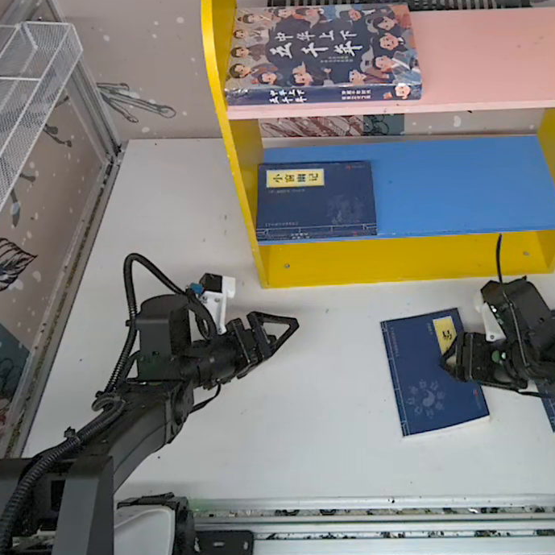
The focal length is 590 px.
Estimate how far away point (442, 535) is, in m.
0.774
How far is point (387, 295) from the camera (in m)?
1.013
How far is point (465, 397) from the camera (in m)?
0.870
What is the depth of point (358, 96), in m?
0.700
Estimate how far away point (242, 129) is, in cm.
71.9
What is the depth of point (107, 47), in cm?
108.5
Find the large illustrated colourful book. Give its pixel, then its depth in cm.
(282, 53), 73.1 cm
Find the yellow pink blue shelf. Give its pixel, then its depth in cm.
(448, 208), 92.3 cm
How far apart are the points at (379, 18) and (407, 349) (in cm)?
50.5
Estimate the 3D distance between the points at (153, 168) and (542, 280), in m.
0.799
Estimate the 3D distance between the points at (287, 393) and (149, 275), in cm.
27.6
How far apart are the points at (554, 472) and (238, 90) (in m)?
0.677
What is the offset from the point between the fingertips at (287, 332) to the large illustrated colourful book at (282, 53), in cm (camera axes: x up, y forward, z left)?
38.0, -13.4, -1.0
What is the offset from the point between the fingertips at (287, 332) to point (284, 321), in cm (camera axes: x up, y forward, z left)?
2.4, -3.8, -0.1
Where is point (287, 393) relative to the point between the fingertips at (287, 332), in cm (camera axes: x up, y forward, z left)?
-9.8, 2.2, 0.3
